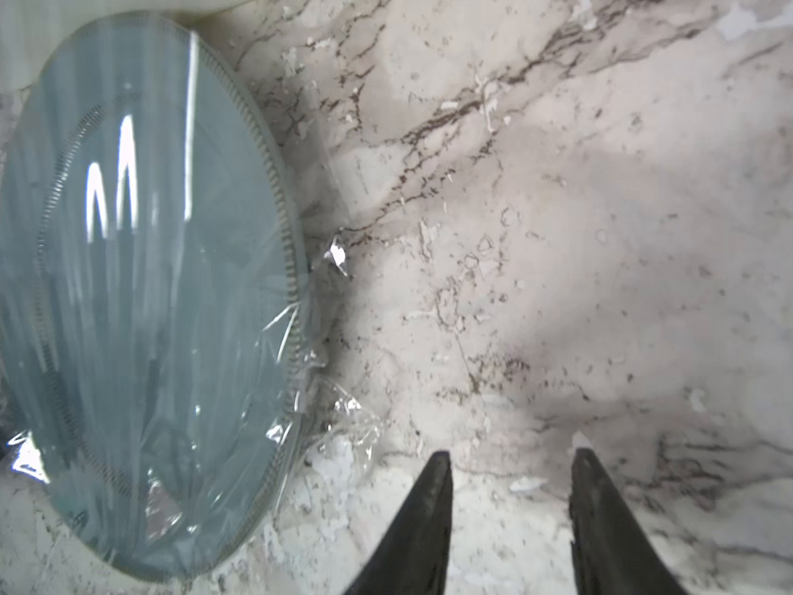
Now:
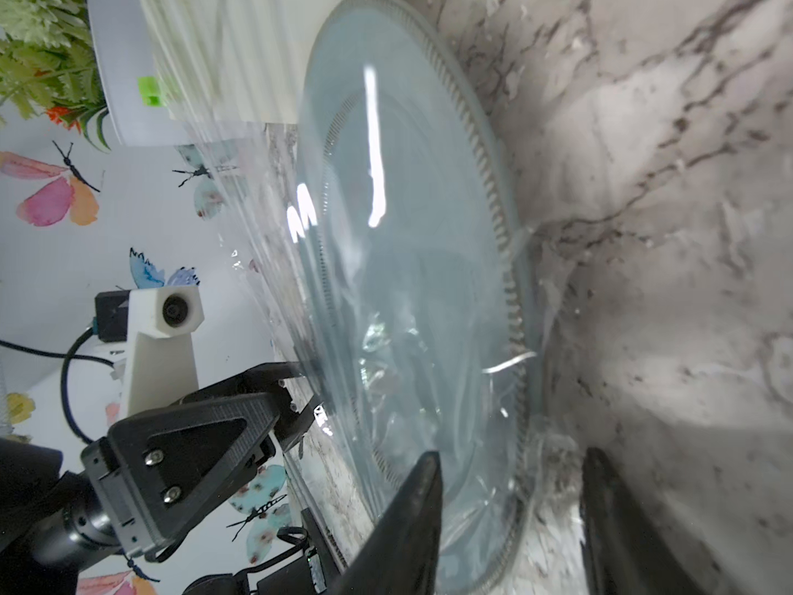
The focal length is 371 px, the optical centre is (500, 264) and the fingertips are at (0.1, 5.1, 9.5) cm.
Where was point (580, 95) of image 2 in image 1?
[350, 149]
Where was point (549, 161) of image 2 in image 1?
[327, 187]
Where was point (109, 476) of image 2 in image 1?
out of view
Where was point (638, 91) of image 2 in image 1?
[382, 156]
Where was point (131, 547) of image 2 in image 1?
out of view
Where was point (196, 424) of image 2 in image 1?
out of view
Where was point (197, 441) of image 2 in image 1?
out of view
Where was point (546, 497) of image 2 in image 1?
[313, 442]
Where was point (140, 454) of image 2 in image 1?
out of view
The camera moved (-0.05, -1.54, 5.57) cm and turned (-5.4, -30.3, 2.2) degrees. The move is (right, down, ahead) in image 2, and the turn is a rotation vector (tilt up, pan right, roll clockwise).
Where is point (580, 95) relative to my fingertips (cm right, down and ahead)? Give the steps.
In image 1: (350, 149)
Lens distortion: small
With the camera's turn undone = (350, 149) rotated by (5.4, 30.3, -2.2) degrees = (548, 120)
Disparity in x = 548 - 580 = -32 px
Pixels from centre = 548 - 500 = 48 px
Depth = (focal length * move right - pixels from centre * move ahead) / disparity = (371 * (-0.05) - 48 * 5.57) / (-32) = (-18.55 - 267.36) / (-32) = -285.91 / (-32) = 8.9 cm
Right of the camera ≈ 1.9 cm
Down from the camera ≈ -3.8 cm
From the fingertips = (right, down, depth) - fingertips = (1.9, -3.8, 8.9) - (0.1, 5.1, 9.5) = (1.8, -8.9, -0.6) cm
Between the fingers? no
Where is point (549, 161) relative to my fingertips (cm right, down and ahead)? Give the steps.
In image 1: (327, 187)
Lens distortion: small, but non-square pixels can throw off triangulation
Estimated depth ≈ 9.6 cm
Right of the camera ≈ 1.3 cm
Down from the camera ≈ -2.5 cm
From the fingertips = (right, down, depth) - fingertips = (1.3, -2.5, 9.6) - (0.1, 5.1, 9.5) = (1.2, -7.6, 0.1) cm
Between the fingers? no
